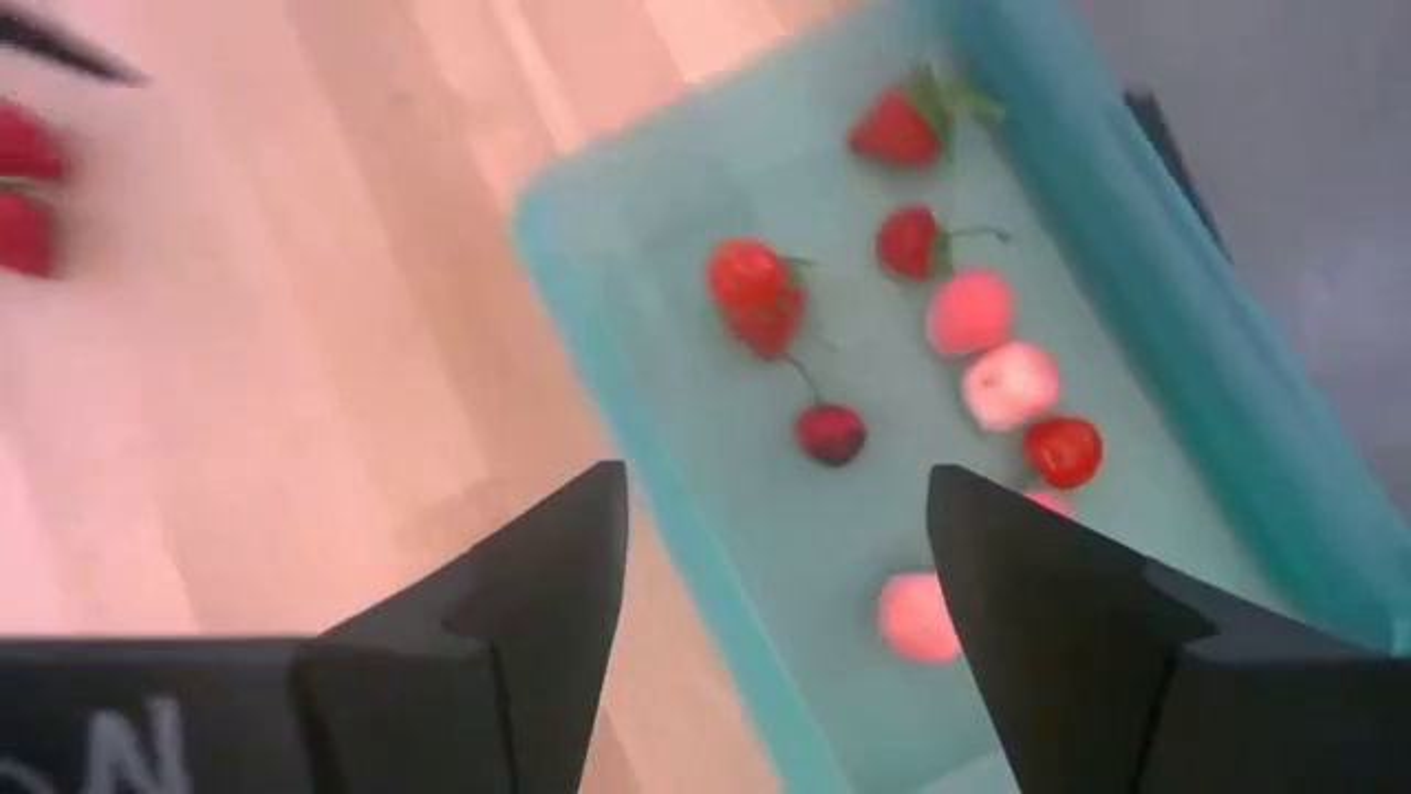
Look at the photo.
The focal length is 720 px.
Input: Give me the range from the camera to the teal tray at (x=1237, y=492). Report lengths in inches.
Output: Approx. 9.8 in
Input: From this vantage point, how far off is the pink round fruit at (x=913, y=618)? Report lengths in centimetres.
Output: Approx. 24.0 cm
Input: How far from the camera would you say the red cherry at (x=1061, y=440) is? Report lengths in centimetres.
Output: Approx. 24.8 cm
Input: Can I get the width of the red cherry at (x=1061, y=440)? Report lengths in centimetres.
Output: Approx. 2.4 cm
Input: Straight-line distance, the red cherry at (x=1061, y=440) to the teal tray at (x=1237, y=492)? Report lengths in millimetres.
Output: Approx. 65 mm
